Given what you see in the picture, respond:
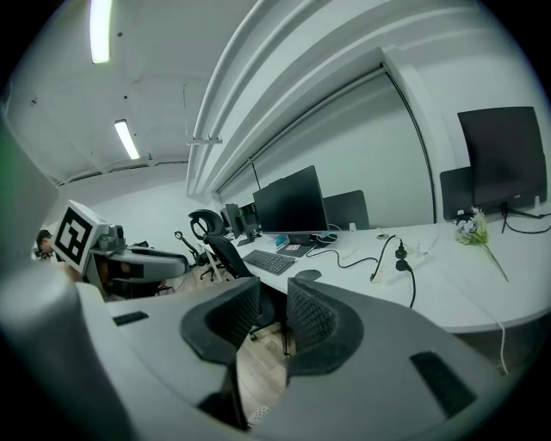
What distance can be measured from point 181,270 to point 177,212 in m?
4.152

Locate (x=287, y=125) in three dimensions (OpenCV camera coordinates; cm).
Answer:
(13.2, -93.0, 116.4)

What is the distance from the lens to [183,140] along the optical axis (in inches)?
108.69

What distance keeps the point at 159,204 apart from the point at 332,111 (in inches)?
173.05

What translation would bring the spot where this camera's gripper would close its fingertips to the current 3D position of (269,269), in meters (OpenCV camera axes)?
(-0.024, 0.217, 0.528)

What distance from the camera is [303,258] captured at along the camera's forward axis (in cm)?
65.9

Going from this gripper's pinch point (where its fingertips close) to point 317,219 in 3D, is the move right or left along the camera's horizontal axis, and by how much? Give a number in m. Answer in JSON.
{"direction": "right", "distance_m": 0.208}

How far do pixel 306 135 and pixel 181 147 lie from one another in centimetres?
377.5

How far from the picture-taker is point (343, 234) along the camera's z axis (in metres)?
0.771

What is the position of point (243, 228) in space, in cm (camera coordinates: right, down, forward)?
(-34.6, 13.3, 138.2)

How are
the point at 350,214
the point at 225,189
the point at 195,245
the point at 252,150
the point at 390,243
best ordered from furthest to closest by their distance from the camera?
1. the point at 195,245
2. the point at 225,189
3. the point at 252,150
4. the point at 350,214
5. the point at 390,243

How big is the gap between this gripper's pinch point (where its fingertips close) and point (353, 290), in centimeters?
38.3

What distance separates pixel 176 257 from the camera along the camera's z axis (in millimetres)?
160

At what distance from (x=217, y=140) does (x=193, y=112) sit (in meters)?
1.668

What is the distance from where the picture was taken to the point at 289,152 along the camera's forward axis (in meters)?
1.274

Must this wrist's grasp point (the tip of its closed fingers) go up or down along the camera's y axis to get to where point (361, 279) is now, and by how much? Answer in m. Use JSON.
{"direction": "down", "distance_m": 0.159}

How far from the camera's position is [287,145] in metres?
1.276

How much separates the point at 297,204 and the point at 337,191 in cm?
57.1

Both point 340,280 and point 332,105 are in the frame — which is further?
point 332,105

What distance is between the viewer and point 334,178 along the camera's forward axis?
3.341ft

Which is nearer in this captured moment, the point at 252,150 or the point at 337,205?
the point at 337,205

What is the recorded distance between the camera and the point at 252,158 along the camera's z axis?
1719mm

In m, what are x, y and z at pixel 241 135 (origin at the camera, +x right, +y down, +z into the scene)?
(-0.421, -1.014, 1.451)

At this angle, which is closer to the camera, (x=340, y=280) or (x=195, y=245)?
(x=340, y=280)

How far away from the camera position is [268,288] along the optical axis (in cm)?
66.5

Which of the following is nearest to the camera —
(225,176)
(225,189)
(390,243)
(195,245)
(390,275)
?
(390,275)

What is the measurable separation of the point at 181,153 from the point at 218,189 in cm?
190.6
